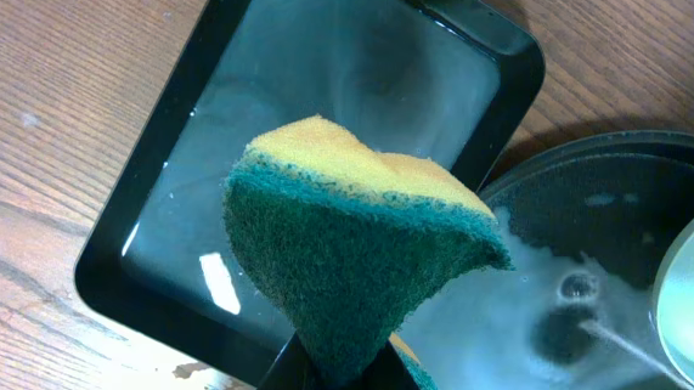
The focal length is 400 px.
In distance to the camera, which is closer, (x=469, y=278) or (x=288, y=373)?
(x=288, y=373)

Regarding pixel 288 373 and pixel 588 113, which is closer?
pixel 288 373

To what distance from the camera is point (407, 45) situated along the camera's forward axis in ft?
0.86

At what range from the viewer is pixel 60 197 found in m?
0.26

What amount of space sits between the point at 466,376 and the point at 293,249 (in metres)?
0.28

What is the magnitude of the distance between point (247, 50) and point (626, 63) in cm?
26.0

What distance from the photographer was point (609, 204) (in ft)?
0.95

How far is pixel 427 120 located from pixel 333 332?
22.3cm

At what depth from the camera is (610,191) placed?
0.29 meters

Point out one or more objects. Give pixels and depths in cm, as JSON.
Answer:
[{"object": "rectangular black tray", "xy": [111, 270], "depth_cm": 25.7}, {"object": "wooden table", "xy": [20, 129], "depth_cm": 25.0}, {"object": "sponge", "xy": [354, 258], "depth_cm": 6.3}, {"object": "round black tray", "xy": [604, 184], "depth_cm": 28.6}]

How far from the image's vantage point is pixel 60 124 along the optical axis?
0.826 feet

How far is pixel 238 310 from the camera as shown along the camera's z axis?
0.915ft

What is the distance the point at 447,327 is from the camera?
0.959 ft

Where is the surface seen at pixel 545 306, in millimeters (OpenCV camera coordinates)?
(148, 84, 296)

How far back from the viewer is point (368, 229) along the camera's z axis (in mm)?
62

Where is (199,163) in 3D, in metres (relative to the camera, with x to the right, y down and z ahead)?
(-0.098, -0.021, 0.261)

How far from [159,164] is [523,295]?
27.3 centimetres

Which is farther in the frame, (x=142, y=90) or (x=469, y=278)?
(x=469, y=278)
